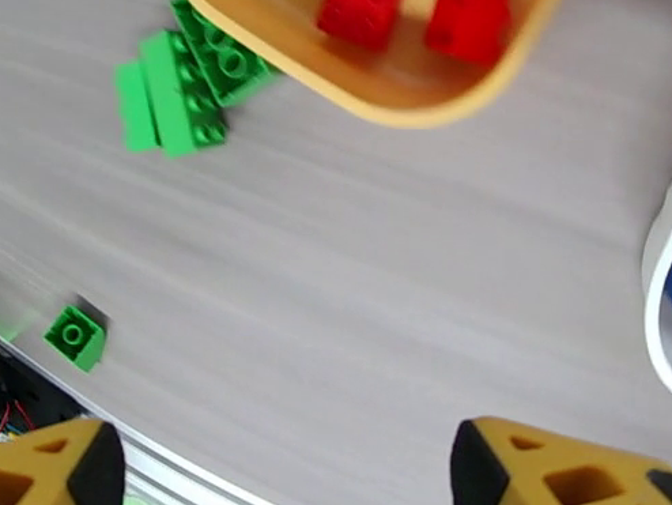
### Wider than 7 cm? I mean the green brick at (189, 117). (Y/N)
N

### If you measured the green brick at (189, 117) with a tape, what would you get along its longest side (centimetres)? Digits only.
6.2

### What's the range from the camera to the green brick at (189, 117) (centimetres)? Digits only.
28.4

